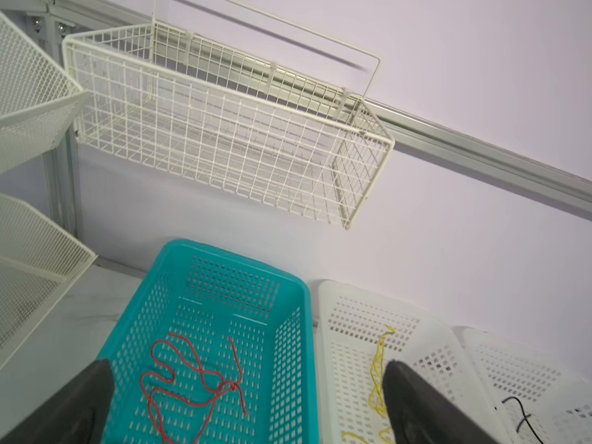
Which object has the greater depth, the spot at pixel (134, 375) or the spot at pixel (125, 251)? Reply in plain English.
It's the spot at pixel (125, 251).

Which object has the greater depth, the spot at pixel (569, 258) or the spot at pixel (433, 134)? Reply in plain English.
It's the spot at pixel (569, 258).

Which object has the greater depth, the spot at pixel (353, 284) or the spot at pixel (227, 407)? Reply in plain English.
It's the spot at pixel (353, 284).

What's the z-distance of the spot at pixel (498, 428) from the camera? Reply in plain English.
Roughly 43.8 cm.

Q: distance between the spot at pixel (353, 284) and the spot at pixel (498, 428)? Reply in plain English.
Roughly 25.9 cm.

